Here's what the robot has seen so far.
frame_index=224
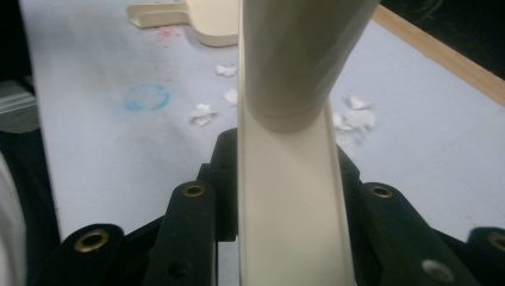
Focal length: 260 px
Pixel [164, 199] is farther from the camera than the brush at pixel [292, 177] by fifteen centimetres.
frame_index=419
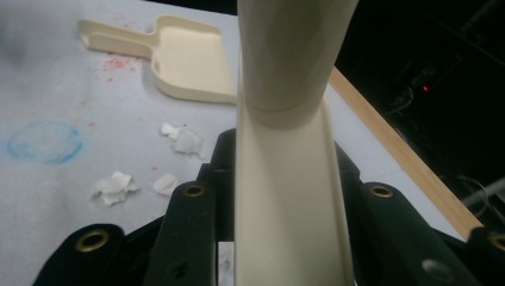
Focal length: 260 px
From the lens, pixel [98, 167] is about twenty-one centimetres away.
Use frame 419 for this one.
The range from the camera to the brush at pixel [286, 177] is eight centimetres.
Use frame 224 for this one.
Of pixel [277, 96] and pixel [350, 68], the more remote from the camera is pixel [350, 68].
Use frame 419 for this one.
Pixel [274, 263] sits six centimetres from the camera.
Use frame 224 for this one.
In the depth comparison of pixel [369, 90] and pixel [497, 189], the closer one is pixel [497, 189].
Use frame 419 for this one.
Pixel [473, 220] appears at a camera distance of thirty-six centimetres.
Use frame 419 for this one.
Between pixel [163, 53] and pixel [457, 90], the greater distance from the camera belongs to pixel [457, 90].
